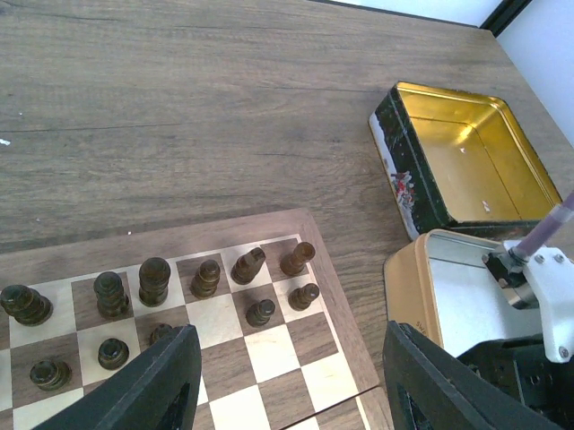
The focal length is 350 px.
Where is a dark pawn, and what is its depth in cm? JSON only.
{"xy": [22, 302], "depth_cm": 16.7}
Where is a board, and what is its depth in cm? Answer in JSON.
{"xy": [272, 375], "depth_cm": 22.2}
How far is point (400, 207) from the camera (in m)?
0.359
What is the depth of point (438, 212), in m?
0.311
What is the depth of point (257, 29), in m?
0.421
